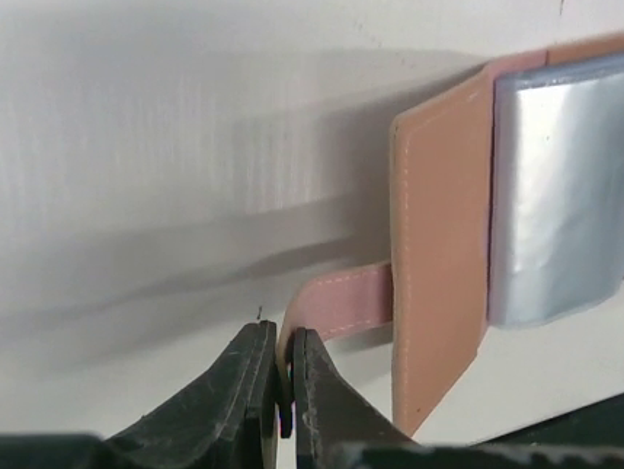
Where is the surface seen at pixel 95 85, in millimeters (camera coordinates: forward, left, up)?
(145, 55, 38)

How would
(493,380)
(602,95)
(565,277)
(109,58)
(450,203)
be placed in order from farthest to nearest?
(493,380), (565,277), (602,95), (450,203), (109,58)

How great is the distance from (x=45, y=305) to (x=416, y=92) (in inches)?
5.06

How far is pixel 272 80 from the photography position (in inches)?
6.42

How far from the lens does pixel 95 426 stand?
6.96 inches

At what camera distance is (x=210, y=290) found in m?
0.177

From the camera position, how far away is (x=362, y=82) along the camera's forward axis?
0.574ft

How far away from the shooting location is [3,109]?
0.138 m

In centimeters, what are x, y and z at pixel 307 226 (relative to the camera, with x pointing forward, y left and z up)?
(18.3, 0.2, 0.2)

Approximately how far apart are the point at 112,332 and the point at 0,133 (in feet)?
0.209

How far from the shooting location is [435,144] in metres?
0.152

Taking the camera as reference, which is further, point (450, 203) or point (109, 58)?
point (450, 203)

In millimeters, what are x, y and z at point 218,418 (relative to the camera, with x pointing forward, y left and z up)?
(83, 14, -27)

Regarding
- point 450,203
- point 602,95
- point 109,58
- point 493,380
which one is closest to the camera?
point 109,58

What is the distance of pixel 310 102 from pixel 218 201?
40 mm

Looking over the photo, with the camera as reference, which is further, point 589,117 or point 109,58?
point 589,117

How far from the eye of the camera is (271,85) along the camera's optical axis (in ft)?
0.536

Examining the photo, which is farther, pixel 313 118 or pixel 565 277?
pixel 565 277

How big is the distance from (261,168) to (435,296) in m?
0.064

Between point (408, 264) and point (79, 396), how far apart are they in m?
0.108

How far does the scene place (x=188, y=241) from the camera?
0.168m

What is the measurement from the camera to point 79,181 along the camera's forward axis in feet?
0.494
